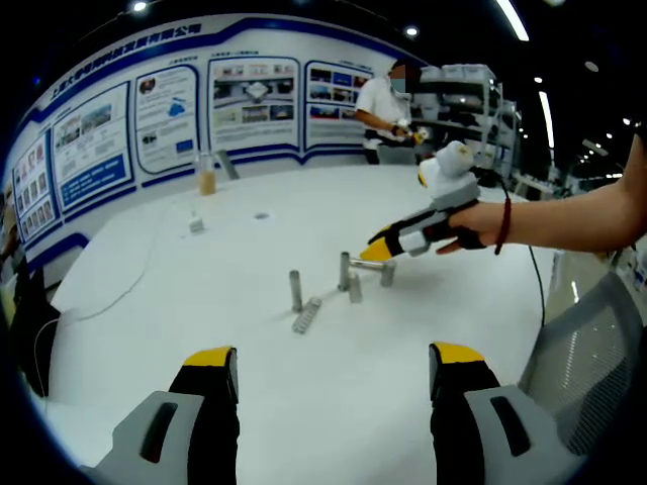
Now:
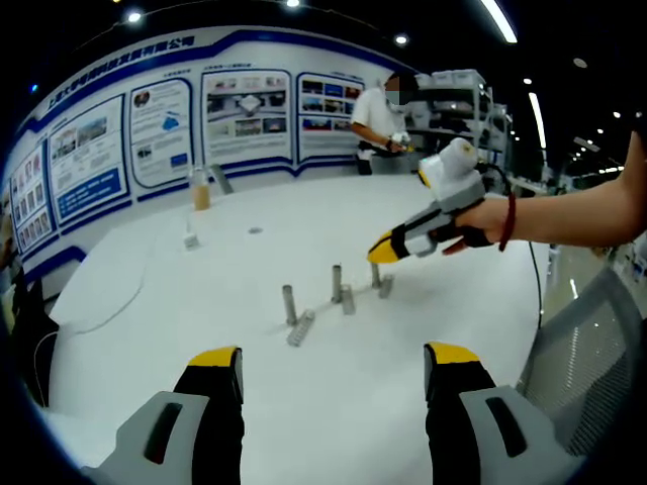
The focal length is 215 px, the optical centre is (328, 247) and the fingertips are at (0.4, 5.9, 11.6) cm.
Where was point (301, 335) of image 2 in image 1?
[307, 322]
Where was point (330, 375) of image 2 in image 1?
[334, 364]
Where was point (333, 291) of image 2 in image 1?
[340, 278]
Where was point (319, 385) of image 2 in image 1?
[324, 374]
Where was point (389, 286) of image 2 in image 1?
[392, 275]
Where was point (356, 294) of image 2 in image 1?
[363, 282]
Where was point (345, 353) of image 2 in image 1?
[350, 342]
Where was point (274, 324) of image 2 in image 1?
[279, 311]
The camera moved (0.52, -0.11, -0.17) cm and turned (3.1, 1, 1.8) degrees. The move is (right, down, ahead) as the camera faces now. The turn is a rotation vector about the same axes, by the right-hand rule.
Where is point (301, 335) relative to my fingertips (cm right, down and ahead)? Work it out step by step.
Match in image 1: (307, 322)
Lens distortion: small
With the camera's turn undone = (307, 322) rotated by (-3.1, -1, -1.8) degrees = (305, 336)
Parallax in x = 305 - 301 = 4 px, too small to triangulate
Estimated depth ≈ 24.4 cm
Right of the camera ≈ -3.3 cm
Down from the camera ≈ 10.7 cm
Offset = (right, down, depth) - fingertips = (-3.3, 10.7, 24.4) - (0.4, 5.9, 11.6) = (-3.7, 4.8, 12.8) cm
If I closed now, would that point be between the fingertips? no
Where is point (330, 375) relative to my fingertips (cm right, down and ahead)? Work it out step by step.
Match in image 1: (334, 364)
Lens distortion: too large to triangulate
Estimated depth ≈ 19.5 cm
Right of the camera ≈ 0.1 cm
Down from the camera ≈ 13.3 cm
Offset = (right, down, depth) - fingertips = (0.1, 13.3, 19.5) - (0.4, 5.9, 11.6) = (-0.3, 7.4, 7.9) cm
If I closed now, would that point be between the fingertips? no
